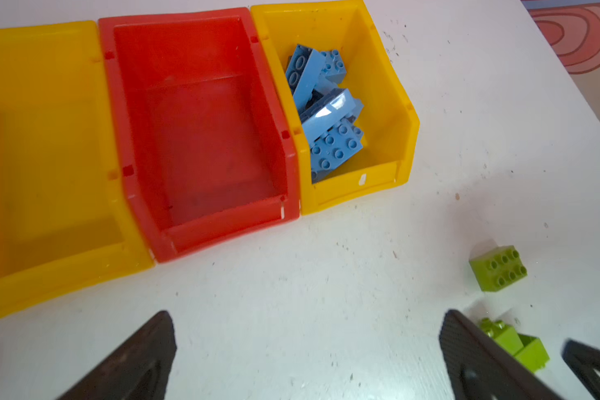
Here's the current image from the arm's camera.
finger-to-yellow bin at (x=24, y=229) gap - 0.266 meters
hand lateral shift for the blue lego brick at (x=339, y=144) - right by 0.034 meters
the blue lego brick at (x=339, y=144) depth from viewpoint - 0.271 meters
